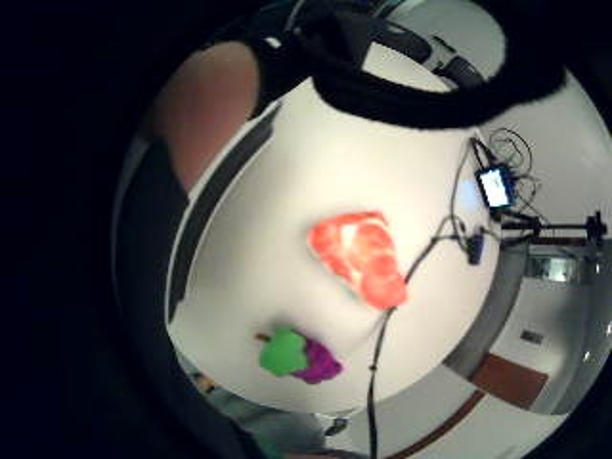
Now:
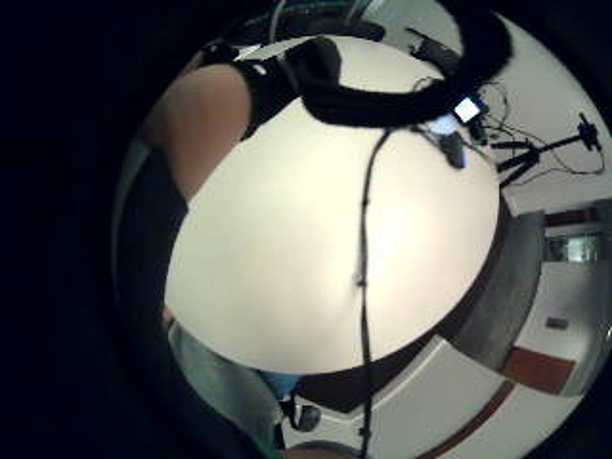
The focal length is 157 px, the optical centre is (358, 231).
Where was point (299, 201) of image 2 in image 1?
[361, 328]
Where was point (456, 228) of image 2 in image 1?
[457, 314]
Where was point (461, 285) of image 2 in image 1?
[451, 346]
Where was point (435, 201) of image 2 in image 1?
[449, 302]
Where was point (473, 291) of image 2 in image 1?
hidden
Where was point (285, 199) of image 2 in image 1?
[350, 328]
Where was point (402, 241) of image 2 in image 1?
[423, 335]
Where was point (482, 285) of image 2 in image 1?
hidden
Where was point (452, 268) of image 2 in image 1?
[448, 339]
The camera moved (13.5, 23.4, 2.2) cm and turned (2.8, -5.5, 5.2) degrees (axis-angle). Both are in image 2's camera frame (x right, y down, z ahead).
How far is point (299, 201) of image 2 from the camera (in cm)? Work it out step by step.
Match in image 1: (361, 328)
Lens distortion: too large to triangulate
Depth ≈ 22.1 cm
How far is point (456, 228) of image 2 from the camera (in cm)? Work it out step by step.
Match in image 1: (457, 314)
Lens distortion: too large to triangulate
Depth ≈ 28.7 cm
